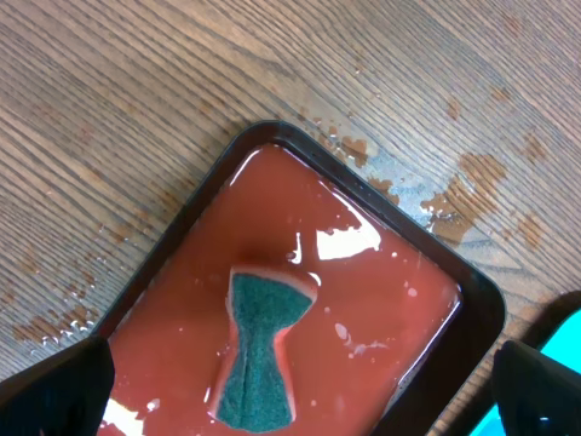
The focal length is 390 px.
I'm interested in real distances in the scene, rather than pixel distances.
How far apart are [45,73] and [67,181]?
2.50 inches

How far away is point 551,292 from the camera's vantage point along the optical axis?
0.27m

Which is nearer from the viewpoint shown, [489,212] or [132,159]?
[132,159]

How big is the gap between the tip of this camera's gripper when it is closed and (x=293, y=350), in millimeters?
166

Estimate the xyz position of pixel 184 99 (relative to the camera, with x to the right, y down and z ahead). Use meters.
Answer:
(-0.064, -0.071, 0.240)

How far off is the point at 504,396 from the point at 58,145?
25.1 centimetres

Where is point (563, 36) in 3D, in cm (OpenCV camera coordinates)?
(18.5, -12.3, 25.8)

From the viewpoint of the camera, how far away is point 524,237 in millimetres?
265

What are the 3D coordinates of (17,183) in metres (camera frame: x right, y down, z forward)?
(-0.160, -0.020, 0.234)

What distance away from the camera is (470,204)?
0.26m

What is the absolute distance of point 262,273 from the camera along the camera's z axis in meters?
0.22

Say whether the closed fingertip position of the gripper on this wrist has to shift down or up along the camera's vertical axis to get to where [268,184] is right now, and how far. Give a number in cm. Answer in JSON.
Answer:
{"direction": "up", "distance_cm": 5.4}

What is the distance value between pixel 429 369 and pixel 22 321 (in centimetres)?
25.6

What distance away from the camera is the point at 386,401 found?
0.26m

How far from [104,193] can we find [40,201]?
37 mm

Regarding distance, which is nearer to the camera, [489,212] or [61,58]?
[61,58]

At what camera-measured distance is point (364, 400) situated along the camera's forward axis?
25.9 cm

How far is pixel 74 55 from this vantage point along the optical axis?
23.3 centimetres

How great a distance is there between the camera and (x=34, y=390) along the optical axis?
0.229 feet

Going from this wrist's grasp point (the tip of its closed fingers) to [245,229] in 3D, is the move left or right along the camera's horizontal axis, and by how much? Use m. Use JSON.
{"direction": "left", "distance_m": 0.030}

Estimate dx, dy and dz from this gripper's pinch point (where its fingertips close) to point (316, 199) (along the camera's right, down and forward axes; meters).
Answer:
(0.014, -0.046, 0.151)

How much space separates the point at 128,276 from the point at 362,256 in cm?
14.6

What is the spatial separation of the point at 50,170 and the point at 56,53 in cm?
6.8

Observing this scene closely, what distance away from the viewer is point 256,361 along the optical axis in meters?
0.23
